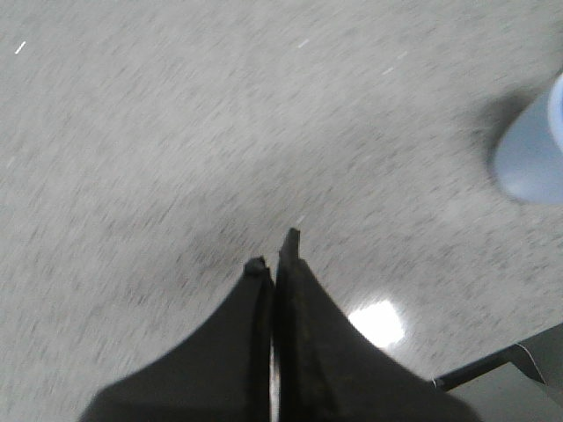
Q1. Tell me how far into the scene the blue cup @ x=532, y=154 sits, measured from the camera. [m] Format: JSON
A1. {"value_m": 0.258}

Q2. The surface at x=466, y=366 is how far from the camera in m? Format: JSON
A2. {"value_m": 0.312}

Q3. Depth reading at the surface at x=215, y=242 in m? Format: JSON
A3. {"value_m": 0.322}

